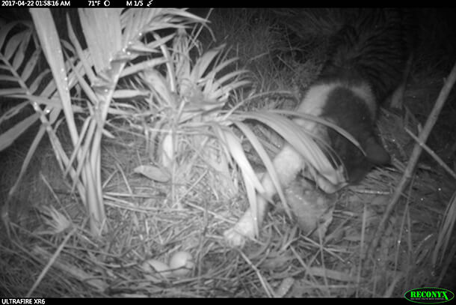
Checking: how far is the white egg at (156, 267) from my camera right now? 0.66 meters
Checking: how far is pixel (362, 103) from my camera right now? 0.90 meters
Checking: how far is pixel (111, 60) from my camera right now? 0.68 meters
Checking: how far is pixel (170, 217) from my camera right now? 0.72 meters
